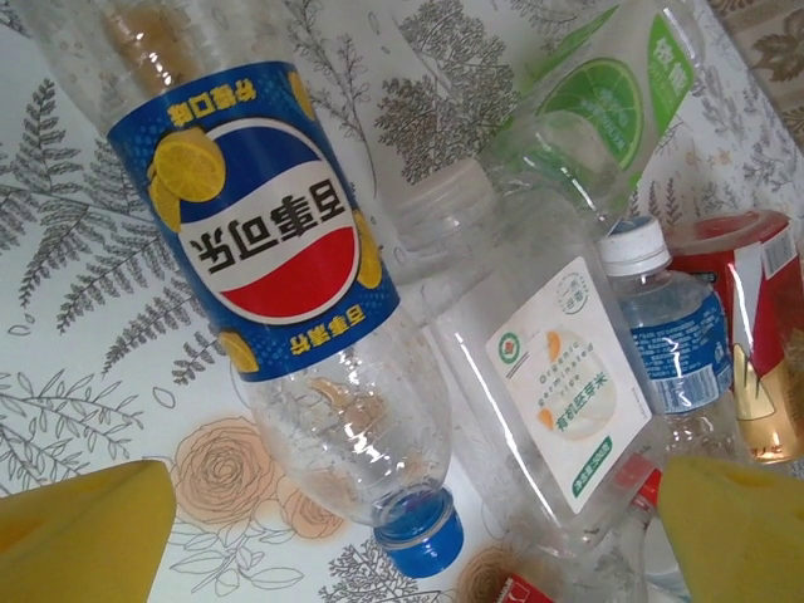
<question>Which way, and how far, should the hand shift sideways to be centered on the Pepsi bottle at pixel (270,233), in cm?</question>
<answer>left by 3.7</answer>
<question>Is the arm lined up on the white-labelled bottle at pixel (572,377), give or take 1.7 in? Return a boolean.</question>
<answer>false</answer>
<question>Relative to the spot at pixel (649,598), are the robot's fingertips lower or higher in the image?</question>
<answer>higher</answer>
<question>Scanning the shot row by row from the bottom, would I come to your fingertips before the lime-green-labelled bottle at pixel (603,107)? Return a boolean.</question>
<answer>true</answer>
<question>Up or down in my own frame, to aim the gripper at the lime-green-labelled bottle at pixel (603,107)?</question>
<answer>up</answer>
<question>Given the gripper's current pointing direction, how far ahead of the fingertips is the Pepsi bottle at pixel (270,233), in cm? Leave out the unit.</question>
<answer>5.2</answer>
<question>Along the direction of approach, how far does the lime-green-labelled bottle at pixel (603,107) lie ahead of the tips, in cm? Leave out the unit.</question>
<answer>14.1</answer>
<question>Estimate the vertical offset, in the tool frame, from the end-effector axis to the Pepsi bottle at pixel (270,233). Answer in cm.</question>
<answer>up by 3.3</answer>
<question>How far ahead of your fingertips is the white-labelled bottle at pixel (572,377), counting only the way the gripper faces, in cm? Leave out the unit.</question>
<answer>9.4</answer>
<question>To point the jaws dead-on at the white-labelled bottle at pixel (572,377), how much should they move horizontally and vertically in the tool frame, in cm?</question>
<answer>right by 6.4, down by 4.1</answer>
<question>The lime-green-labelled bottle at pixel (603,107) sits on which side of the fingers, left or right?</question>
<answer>right</answer>
